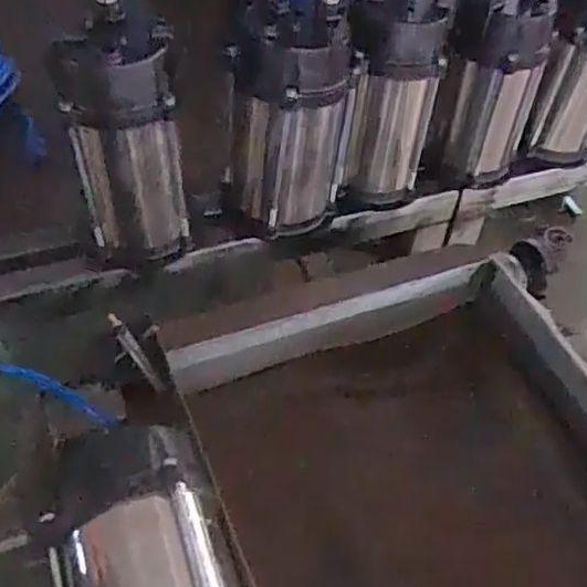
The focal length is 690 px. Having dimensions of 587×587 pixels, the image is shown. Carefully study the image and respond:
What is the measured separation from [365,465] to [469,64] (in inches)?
18.91

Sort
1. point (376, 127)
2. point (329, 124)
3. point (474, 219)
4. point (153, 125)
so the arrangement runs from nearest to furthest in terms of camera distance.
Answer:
point (153, 125) → point (329, 124) → point (376, 127) → point (474, 219)

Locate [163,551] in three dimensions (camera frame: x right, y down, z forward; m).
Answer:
(-0.090, 0.179, 0.498)

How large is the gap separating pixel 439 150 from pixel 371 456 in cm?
42.9

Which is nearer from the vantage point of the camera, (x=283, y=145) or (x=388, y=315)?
(x=283, y=145)

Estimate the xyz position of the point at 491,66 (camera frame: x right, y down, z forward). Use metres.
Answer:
(0.231, -0.265, 0.787)

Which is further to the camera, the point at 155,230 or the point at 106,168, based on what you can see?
the point at 155,230

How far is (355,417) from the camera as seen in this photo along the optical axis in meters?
0.836

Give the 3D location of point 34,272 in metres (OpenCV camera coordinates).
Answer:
(-0.292, -0.025, 0.811)

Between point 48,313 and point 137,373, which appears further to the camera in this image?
point 48,313

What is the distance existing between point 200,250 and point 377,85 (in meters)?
0.276

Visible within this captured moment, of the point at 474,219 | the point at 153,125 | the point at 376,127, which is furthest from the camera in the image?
the point at 474,219

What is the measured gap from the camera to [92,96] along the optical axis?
65.2 centimetres

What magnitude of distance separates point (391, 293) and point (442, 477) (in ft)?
0.742

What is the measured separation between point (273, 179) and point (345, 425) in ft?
0.986

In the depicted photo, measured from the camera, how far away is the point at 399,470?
0.814 meters

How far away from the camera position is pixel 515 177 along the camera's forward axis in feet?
3.068

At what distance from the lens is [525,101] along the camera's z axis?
857 millimetres

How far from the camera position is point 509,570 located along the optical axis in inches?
29.96

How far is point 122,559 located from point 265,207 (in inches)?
17.23

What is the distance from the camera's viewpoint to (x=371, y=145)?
860mm

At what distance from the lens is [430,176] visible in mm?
980

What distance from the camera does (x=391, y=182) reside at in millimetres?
903
